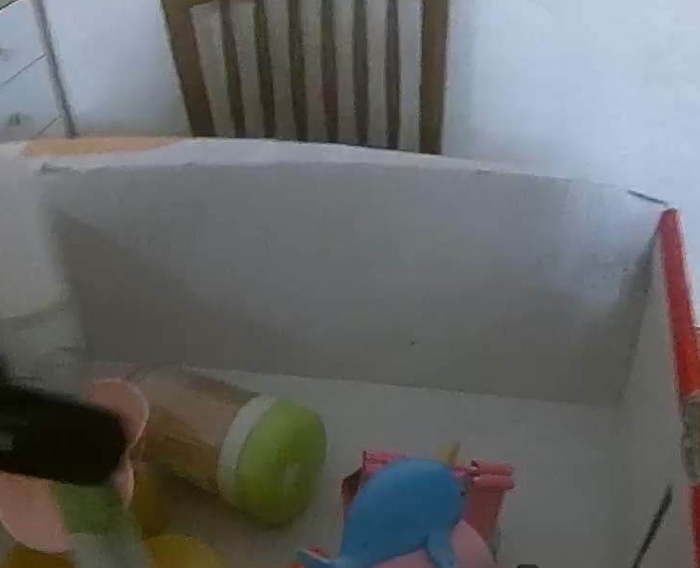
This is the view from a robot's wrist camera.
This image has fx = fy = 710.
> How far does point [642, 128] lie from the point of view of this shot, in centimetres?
Roughly 108.3 centimetres.
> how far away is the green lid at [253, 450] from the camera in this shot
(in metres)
Roughly 0.243 metres from the viewpoint.
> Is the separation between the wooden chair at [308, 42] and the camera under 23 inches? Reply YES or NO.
NO
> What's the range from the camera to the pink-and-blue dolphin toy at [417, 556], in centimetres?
11.9 centimetres, roughly.
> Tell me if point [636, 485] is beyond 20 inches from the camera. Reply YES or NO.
NO
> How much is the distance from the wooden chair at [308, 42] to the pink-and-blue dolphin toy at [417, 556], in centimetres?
That's roughly 111.3 centimetres.
